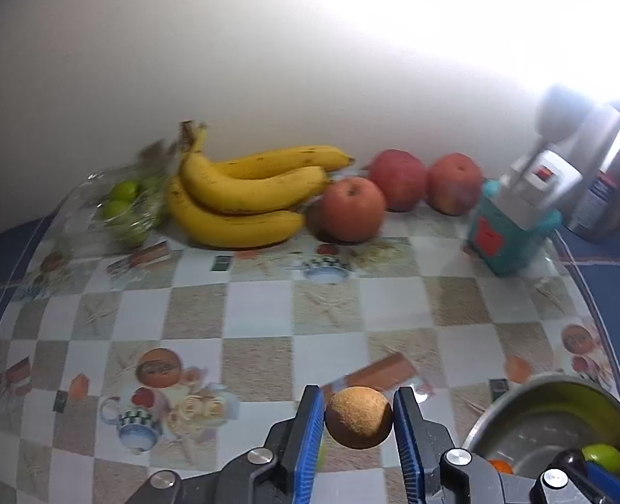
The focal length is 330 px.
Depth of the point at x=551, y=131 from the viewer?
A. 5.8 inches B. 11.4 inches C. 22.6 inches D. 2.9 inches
A

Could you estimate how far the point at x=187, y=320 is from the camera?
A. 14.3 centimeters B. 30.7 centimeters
B

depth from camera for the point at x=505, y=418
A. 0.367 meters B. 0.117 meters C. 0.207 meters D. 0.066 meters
C

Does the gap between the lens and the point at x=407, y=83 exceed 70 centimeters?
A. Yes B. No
B

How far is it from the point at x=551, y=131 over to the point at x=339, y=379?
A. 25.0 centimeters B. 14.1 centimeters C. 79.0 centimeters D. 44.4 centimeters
A

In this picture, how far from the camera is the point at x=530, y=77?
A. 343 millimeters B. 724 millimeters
A

